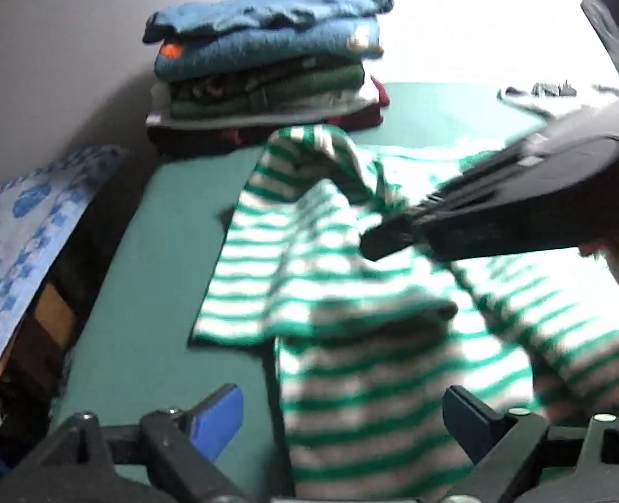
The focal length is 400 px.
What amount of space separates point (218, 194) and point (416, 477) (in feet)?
0.990

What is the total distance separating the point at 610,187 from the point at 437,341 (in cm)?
14.5

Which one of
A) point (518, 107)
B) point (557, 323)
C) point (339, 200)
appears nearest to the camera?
point (557, 323)

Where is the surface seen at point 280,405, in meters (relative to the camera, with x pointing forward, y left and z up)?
(0.202, 0.017, -0.083)

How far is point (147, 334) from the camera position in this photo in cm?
25.2

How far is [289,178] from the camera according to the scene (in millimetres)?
332

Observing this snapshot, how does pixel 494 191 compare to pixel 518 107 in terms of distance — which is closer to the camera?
pixel 494 191

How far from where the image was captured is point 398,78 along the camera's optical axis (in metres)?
0.602

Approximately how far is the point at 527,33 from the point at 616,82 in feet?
0.587

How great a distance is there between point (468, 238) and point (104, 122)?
2.216 ft

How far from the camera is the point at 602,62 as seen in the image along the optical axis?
0.558 meters

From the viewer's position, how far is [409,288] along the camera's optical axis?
9.41 inches

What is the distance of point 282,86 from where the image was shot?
0.391 metres

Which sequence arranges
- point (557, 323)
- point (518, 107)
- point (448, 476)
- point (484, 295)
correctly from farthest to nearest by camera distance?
point (518, 107) → point (484, 295) → point (557, 323) → point (448, 476)

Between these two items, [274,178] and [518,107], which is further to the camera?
[518,107]

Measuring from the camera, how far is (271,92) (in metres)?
0.395

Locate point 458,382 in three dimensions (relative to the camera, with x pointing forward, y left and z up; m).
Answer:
(0.192, -0.079, -0.069)

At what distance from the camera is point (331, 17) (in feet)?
1.177

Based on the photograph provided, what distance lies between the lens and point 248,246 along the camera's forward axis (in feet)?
0.981

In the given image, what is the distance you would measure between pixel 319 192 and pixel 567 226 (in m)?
0.228

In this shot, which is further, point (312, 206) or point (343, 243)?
point (312, 206)

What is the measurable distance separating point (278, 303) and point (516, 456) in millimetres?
187

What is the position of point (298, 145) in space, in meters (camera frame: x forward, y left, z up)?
(0.314, 0.010, 0.086)
